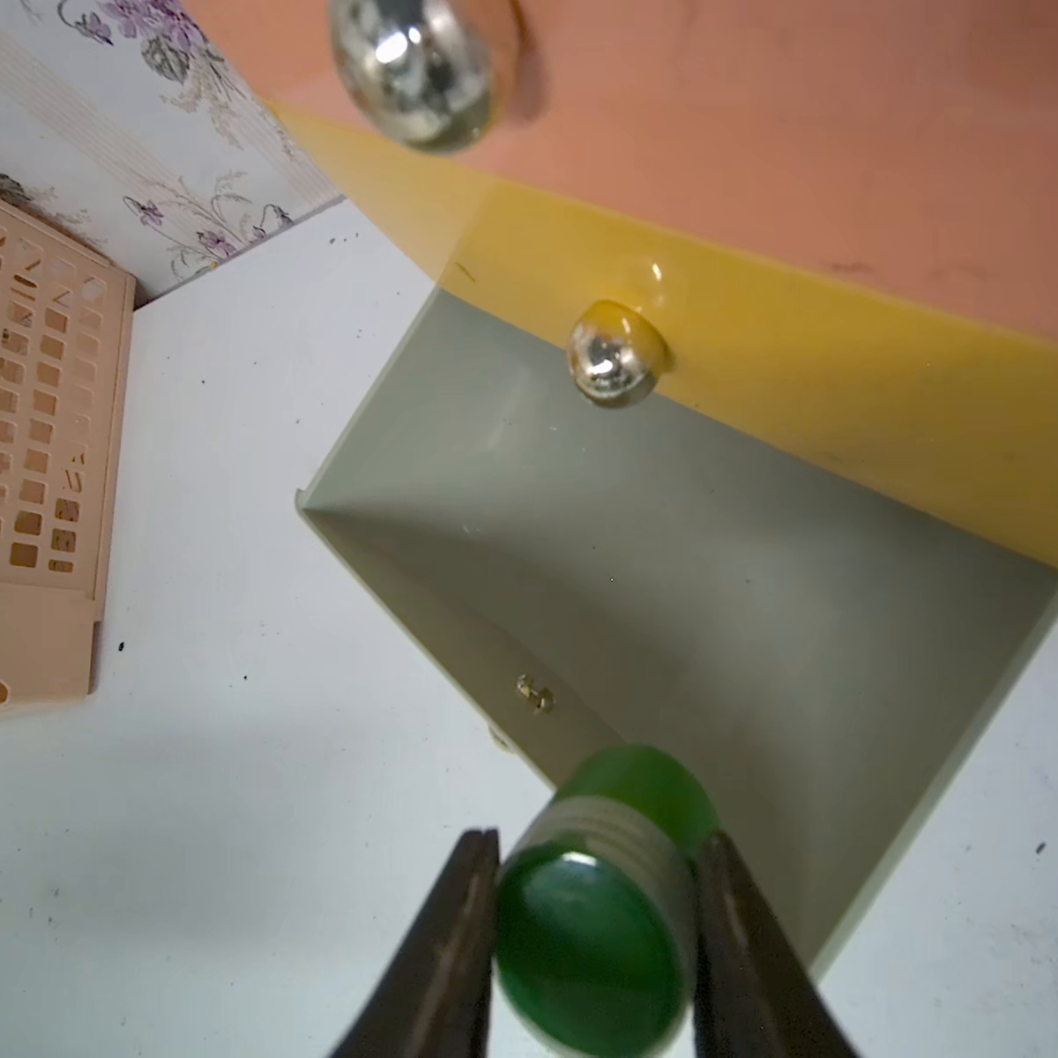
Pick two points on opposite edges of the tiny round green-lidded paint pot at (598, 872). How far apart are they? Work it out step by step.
Physical size ≈ 2.6 cm
Opposite edges: (499, 882), (695, 913)
Apparent size = √((695 - 499)² + (913 - 882)²) = 198 px
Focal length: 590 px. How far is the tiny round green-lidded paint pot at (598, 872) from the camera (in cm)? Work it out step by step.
Distance = focal length × physical size / apparent size = 590 × 2.6 / 198 = 7.7 cm
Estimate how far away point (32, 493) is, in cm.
39.4
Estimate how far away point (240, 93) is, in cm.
37.1
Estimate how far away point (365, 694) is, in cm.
31.3
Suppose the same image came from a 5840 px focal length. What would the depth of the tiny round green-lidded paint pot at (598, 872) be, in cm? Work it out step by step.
Distance = focal length × physical size / apparent size = 5840 × 2.6 / 198 = 76.7 cm
